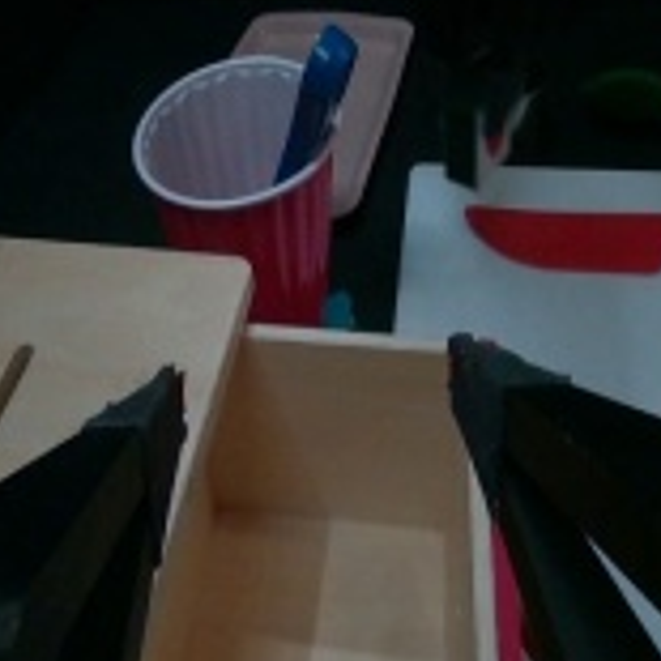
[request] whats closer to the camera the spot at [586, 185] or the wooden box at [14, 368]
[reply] The wooden box at [14, 368] is in front.
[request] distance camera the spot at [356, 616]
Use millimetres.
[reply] It's about 255 millimetres away.
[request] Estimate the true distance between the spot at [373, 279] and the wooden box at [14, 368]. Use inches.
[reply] 7.7 inches or so.
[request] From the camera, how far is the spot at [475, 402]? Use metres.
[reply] It's roughly 0.134 metres from the lens.
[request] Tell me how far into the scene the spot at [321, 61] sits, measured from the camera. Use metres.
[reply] It's about 0.219 metres away.
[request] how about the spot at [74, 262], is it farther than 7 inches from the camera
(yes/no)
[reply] Yes.
